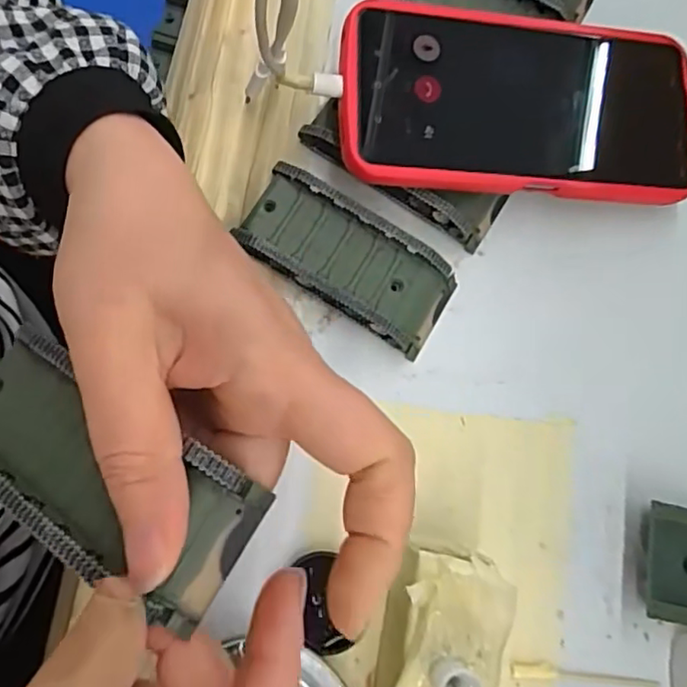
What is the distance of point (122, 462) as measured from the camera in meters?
0.148

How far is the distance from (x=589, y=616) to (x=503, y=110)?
0.704 ft

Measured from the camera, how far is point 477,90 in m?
0.271

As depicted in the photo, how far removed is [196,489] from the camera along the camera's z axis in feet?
0.532

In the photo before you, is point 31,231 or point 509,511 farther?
point 509,511

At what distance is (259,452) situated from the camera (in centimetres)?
17.4

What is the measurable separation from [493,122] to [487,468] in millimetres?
150

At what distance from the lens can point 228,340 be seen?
0.150 m

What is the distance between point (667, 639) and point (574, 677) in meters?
0.042

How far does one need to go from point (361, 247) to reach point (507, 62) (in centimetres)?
10.7

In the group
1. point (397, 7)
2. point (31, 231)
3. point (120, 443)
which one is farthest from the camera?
point (397, 7)

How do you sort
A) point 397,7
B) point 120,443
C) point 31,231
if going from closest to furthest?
point 120,443, point 31,231, point 397,7

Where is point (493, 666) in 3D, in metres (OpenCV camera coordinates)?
(0.049, 0.110, 0.236)

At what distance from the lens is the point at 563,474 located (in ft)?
0.946

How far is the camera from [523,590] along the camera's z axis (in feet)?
0.907

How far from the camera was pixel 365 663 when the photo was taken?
26.1 cm

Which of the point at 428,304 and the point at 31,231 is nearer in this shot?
the point at 31,231

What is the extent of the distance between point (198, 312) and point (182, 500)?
0.154 feet

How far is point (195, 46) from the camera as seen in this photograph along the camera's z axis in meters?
0.286

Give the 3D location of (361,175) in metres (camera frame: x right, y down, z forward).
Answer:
(0.007, -0.073, 0.259)

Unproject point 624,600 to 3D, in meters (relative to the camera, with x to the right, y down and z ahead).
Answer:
(0.112, 0.103, 0.284)

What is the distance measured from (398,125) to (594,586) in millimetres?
208

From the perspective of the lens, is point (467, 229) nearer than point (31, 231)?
No
